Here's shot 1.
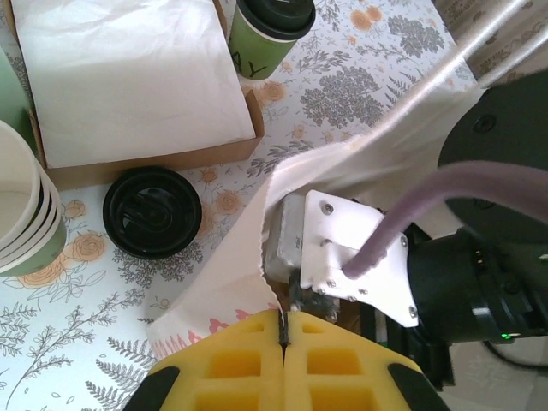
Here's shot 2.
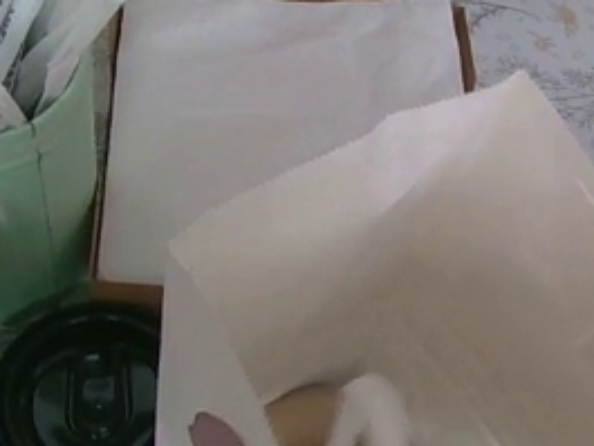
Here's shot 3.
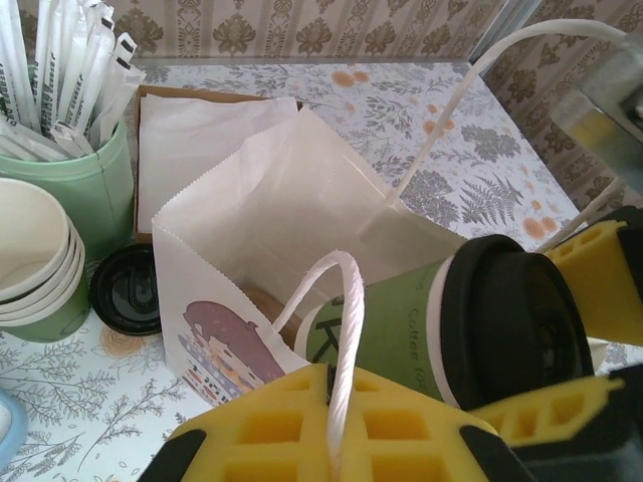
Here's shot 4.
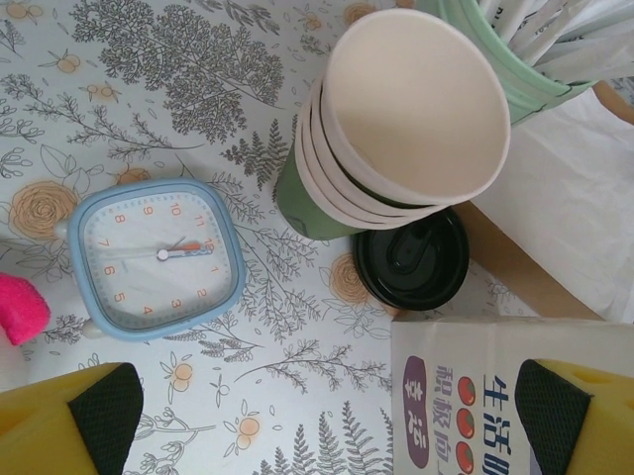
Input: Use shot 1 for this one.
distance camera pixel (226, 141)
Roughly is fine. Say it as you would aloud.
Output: thirty-five centimetres
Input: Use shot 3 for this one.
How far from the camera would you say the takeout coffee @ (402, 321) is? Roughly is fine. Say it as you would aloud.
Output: fifteen centimetres
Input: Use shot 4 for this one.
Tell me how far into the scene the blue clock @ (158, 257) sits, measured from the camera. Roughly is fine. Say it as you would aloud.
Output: twenty-three centimetres
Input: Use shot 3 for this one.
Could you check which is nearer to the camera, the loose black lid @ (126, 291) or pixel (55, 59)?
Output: pixel (55, 59)
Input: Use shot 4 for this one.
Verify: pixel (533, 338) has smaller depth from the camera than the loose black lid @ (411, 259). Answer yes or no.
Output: yes
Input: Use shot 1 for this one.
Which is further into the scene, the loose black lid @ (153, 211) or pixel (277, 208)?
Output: the loose black lid @ (153, 211)
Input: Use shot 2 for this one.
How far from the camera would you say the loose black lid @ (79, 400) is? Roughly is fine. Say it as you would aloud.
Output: forty-three centimetres
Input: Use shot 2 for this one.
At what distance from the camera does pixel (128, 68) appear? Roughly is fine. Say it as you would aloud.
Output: fifty centimetres
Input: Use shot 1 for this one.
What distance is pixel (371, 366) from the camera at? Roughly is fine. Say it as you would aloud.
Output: six centimetres
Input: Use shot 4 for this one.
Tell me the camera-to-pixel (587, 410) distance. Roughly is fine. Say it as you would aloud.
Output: seven centimetres
